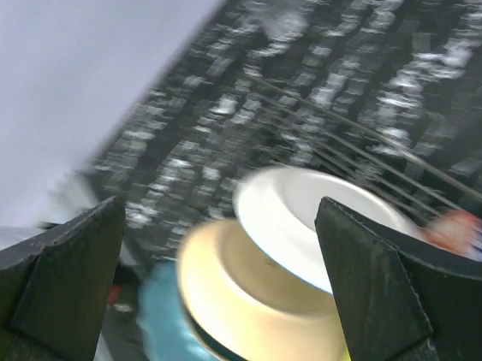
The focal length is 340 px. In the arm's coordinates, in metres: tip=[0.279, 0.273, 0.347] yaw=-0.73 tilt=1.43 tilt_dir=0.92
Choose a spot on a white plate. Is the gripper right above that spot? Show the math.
White plate: at (278, 198)
Spot straight below the gripper: (316, 270)
Gap right in the picture ~ -0.029 m
Gap up in the picture ~ 0.073 m
Picture right, in the arm's axes = (cos(yaw), sin(yaw)) = (cos(-0.73), sin(-0.73)) = (0.745, -0.667)
Picture up, in the arm's axes = (-sin(yaw), cos(yaw)) = (0.667, 0.745)
Move = gap right * picture right + gap up * picture up = -0.029 * (0.745, -0.667) + 0.073 * (0.667, 0.745) = (0.027, 0.074) m
Target = tip + move = (0.279, 0.273) + (0.027, 0.074) = (0.306, 0.347) m
Length of the move = sqrt(0.027**2 + 0.074**2) = 0.079 m
Lined up (within 0.02 m)? 0.079 >= 0.02, so no
